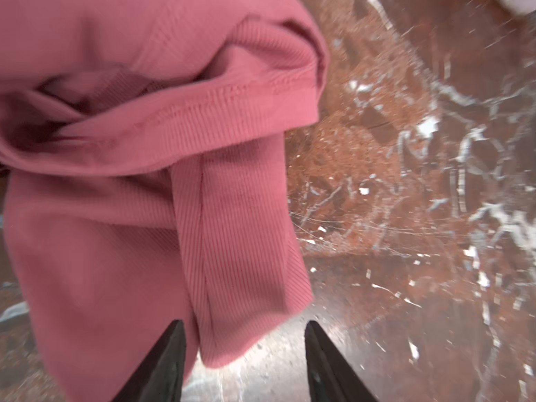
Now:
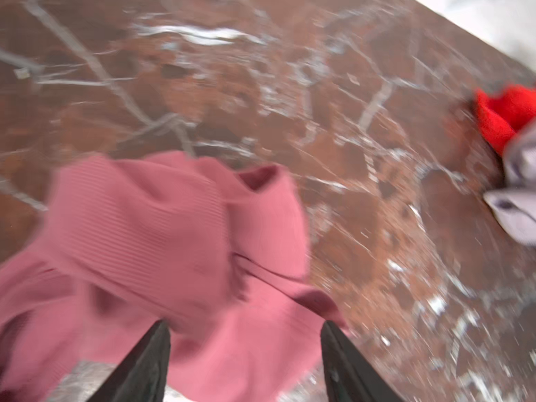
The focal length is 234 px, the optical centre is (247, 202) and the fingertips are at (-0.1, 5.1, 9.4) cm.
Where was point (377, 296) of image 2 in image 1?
[341, 135]
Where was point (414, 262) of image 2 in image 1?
[385, 76]
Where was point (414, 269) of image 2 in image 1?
[387, 86]
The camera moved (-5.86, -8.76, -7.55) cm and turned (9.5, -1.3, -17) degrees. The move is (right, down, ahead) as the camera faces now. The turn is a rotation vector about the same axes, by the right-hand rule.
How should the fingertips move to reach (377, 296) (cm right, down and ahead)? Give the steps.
Same point in image 1: (341, 135)
Lens distortion: small, but non-square pixels can throw off triangulation
Depth by eye ≈ 24.4 cm
Right of the camera ≈ 13.6 cm
Down from the camera ≈ 9.3 cm
Offset = (right, down, depth) − fingertips = (13.6, 9.3, 24.4) − (-0.1, 5.1, 9.4) = (13.7, 4.2, 15.0) cm
Is that point where the fingertips would close? no
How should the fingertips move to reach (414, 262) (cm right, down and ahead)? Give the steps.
Same point in image 1: (385, 76)
Lens distortion: small, but non-square pixels can throw off triangulation
Depth by eye ≈ 26.1 cm
Right of the camera ≈ 18.7 cm
Down from the camera ≈ 6.3 cm
Offset = (right, down, depth) − fingertips = (18.7, 6.3, 26.1) − (-0.1, 5.1, 9.4) = (18.8, 1.2, 16.7) cm
Is that point where the fingertips would close? no
